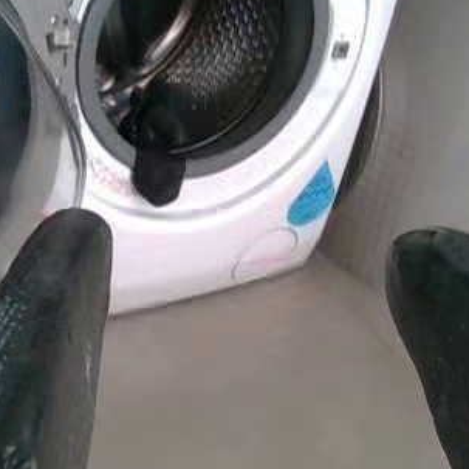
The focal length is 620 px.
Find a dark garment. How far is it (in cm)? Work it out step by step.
Location: (155, 158)
Opposite edges: (151, 203), (156, 82)
Size in pixels = √((156 - 151)² + (203 - 82)²) = 121 px
True size ≈ 17.1 cm
Depth = focal length · true size / size in pixels = 620 · 17.1 / 121 = 87.6 cm
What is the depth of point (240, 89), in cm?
88.7
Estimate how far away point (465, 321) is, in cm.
7.6
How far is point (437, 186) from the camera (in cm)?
95.2
